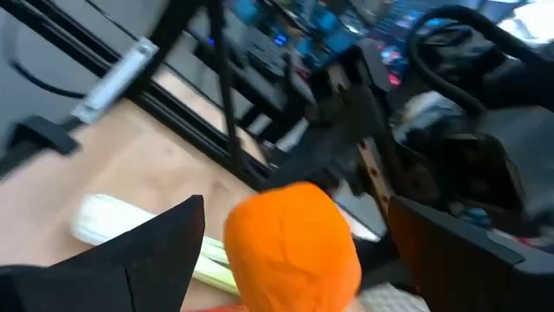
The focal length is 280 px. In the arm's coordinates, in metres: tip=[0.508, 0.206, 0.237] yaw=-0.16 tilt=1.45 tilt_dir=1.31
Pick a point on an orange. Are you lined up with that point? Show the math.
Orange: at (294, 247)
Spot straight below the gripper: (256, 244)
Error right in the picture ≈ 0.014 m
Error up in the picture ≈ 0.000 m
Picture right, in the arm's axes = (cos(yaw), sin(yaw)) = (cos(-0.16), sin(-0.16)) = (0.987, -0.159)
Picture up, in the arm's axes = (-sin(yaw), cos(yaw)) = (0.159, 0.987)
Move = error right * picture right + error up * picture up = 0.014 * (0.987, -0.159) + 0.000 * (0.159, 0.987) = (0.014, -0.002) m
New position = tip + move = (0.508, 0.206) + (0.014, -0.002) = (0.522, 0.204) m
Length of the move = sqrt(0.014^2 + (-0.002)^2) = 0.014 m
Lined up (within 0.02 m)? 0.014 < 0.02, so yes
